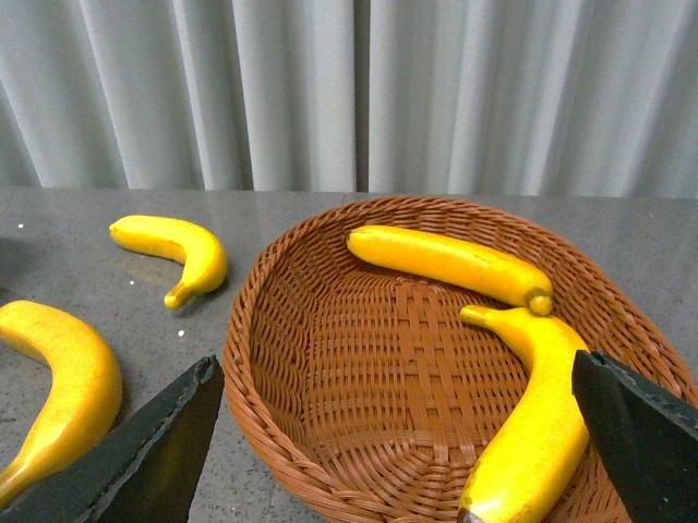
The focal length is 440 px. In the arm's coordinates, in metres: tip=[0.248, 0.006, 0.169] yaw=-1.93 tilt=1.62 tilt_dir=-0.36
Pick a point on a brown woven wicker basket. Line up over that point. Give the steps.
Brown woven wicker basket: pixel (369, 398)
Going straight down, the gripper lands: below the image
Error right in the image: about 0.001 m
Error up in the image: about 0.134 m
Image right, in the arm's axes = (cos(yaw), sin(yaw)) = (cos(-1.93), sin(-1.93)) = (-0.352, -0.936)
Image up, in the arm's axes = (-sin(yaw), cos(yaw)) = (0.936, -0.352)
Move = error right * image right + error up * image up = 0.001 * (-0.352, -0.936) + 0.134 * (0.936, -0.352) = (0.125, -0.048) m
New position = tip + move = (0.248, 0.006) + (0.125, -0.048) = (0.373, -0.042) m
Distance to move = sqrt(0.125^2 + (-0.048)^2) = 0.134 m
Lined up before moving (within 0.02 m)? 0.134 >= 0.02, so no
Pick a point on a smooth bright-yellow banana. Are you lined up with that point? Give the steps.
Smooth bright-yellow banana: pixel (471, 266)
Going straight down, the gripper lands: below the image
Error right in the image: about 0.091 m
Error up in the image: about 0.247 m
Image right, in the arm's axes = (cos(yaw), sin(yaw)) = (cos(-1.93), sin(-1.93)) = (-0.352, -0.936)
Image up, in the arm's axes = (-sin(yaw), cos(yaw)) = (0.936, -0.352)
Move = error right * image right + error up * image up = 0.091 * (-0.352, -0.936) + 0.247 * (0.936, -0.352) = (0.199, -0.172) m
New position = tip + move = (0.248, 0.006) + (0.199, -0.172) = (0.447, -0.166) m
Distance to move = sqrt(0.199^2 + (-0.172)^2) = 0.263 m
Lined up (within 0.02 m)? 0.263 >= 0.02, so no
